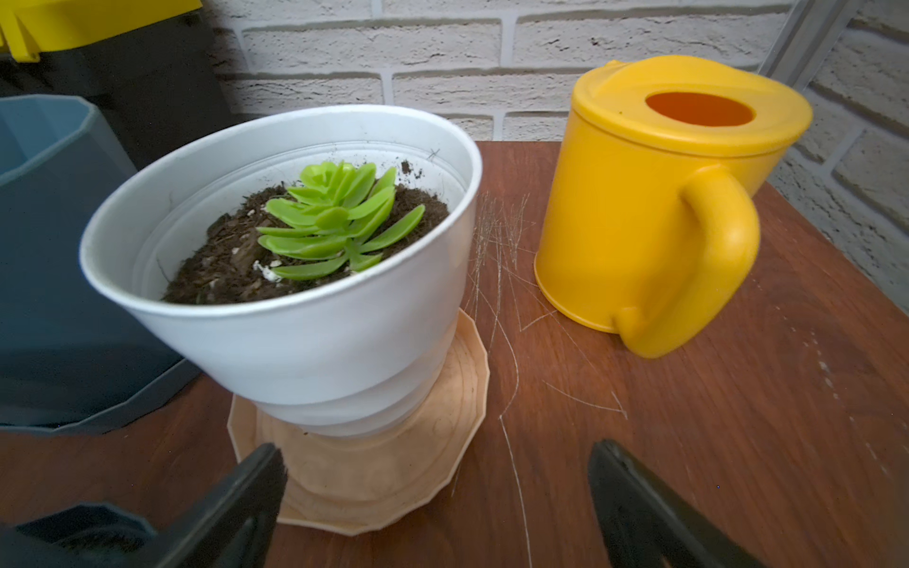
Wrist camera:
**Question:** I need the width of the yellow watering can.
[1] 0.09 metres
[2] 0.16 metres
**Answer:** 1

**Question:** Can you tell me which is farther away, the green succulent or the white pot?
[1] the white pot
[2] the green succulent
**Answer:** 2

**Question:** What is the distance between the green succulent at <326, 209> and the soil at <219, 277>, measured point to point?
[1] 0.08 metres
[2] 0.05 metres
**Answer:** 2

